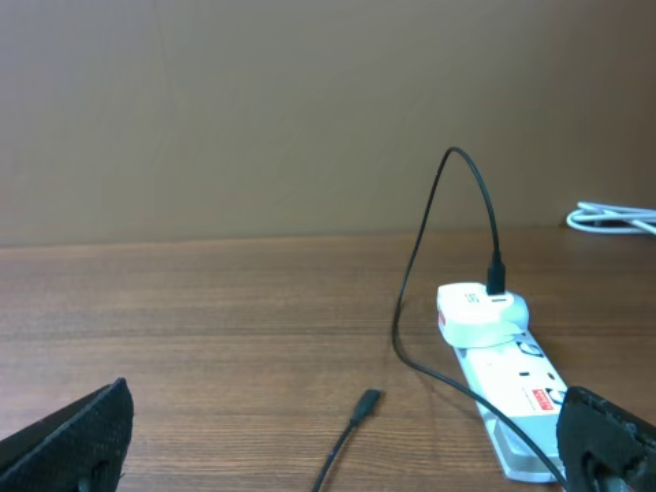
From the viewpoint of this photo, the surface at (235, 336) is 430 mm away.
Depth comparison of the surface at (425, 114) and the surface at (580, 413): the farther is the surface at (425, 114).
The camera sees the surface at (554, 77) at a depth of 525 mm.
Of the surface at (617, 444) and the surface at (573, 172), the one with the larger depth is the surface at (573, 172).
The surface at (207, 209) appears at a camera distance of 630 mm.
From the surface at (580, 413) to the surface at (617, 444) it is 12 mm.
